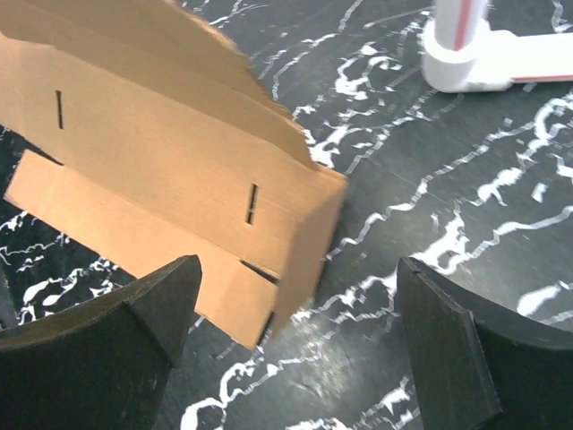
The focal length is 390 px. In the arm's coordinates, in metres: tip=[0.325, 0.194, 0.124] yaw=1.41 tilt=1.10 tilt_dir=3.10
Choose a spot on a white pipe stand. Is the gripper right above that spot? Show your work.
White pipe stand: pixel (480, 58)
Spot straight below the gripper: (340, 279)
Gap right in the picture ≈ 0.089 m
Gap up in the picture ≈ 0.117 m
Picture right, in the arm's axes = (cos(yaw), sin(yaw)) = (cos(1.41), sin(1.41)) = (0.160, 0.987)
Picture up, in the arm's axes = (-sin(yaw), cos(yaw)) = (-0.987, 0.160)
Move = gap right · picture right + gap up · picture up = 0.089 · (0.160, 0.987) + 0.117 · (-0.987, 0.160) = (-0.101, 0.107) m
New position = tip + move = (0.325, 0.194) + (-0.101, 0.107) = (0.224, 0.301) m
Length of the move = √((-0.101)² + 0.107²) = 0.147 m
Lined up (within 0.02 m)? 0.147 ≥ 0.02, so no
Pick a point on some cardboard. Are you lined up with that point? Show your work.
Cardboard: pixel (81, 103)
Spot straight below the gripper: (340, 279)
Gap right in the picture ≈ -0.167 m
Gap up in the picture ≈ 0.119 m
Picture right, in the arm's axes = (cos(yaw), sin(yaw)) = (cos(1.41), sin(1.41)) = (0.160, 0.987)
Picture up, in the arm's axes = (-sin(yaw), cos(yaw)) = (-0.987, 0.160)
Move = gap right · picture right + gap up · picture up = -0.167 · (0.160, 0.987) + 0.119 · (-0.987, 0.160) = (-0.144, -0.146) m
New position = tip + move = (0.325, 0.194) + (-0.144, -0.146) = (0.181, 0.048) m
Length of the move = √((-0.144)² + (-0.146)²) = 0.205 m
Lined up (within 0.02 m)? 0.205 ≥ 0.02, so no
